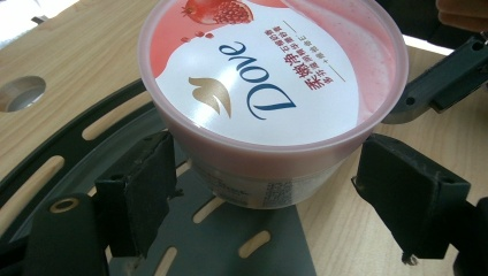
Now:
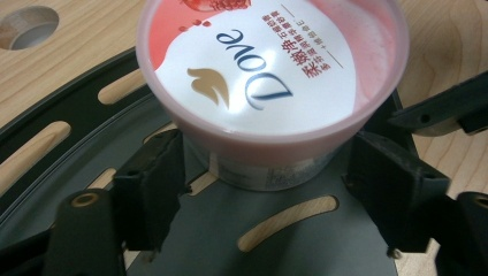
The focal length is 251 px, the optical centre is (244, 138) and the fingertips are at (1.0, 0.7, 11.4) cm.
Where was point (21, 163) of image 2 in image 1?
[22, 199]
